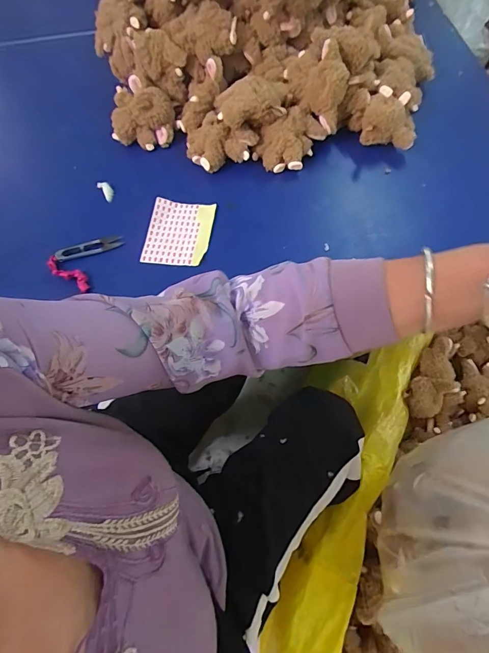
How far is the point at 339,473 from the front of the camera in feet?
1.725

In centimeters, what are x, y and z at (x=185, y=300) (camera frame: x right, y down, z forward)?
(-4.8, -2.1, 31.1)

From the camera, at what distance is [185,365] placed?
0.991 feet

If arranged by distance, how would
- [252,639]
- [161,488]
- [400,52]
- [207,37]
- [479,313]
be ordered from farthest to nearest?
[400,52] → [207,37] → [252,639] → [161,488] → [479,313]

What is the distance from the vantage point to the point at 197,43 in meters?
0.638

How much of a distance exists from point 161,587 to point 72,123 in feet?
2.571

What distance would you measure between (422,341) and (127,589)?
71.0 centimetres

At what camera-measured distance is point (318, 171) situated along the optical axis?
63.5 cm

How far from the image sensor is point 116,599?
0.781 ft

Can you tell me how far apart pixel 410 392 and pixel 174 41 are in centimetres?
74.7

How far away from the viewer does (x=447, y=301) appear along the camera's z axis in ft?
0.840

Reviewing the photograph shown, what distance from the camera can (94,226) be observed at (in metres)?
0.650

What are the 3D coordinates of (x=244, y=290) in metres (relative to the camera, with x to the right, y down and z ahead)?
(0.000, -0.031, 0.321)

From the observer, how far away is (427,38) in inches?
29.93

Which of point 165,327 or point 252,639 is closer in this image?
point 165,327

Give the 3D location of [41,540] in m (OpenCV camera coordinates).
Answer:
(-0.112, 0.118, 0.210)

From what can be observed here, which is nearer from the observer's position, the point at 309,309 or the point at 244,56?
the point at 309,309

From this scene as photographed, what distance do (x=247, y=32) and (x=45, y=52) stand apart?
42.2 centimetres

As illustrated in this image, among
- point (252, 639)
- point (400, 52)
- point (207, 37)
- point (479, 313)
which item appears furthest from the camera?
point (400, 52)

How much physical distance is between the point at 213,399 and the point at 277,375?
1.243 feet

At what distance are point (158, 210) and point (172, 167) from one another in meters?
0.099

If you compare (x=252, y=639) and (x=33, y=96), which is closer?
(x=252, y=639)

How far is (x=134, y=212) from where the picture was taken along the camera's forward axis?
623mm
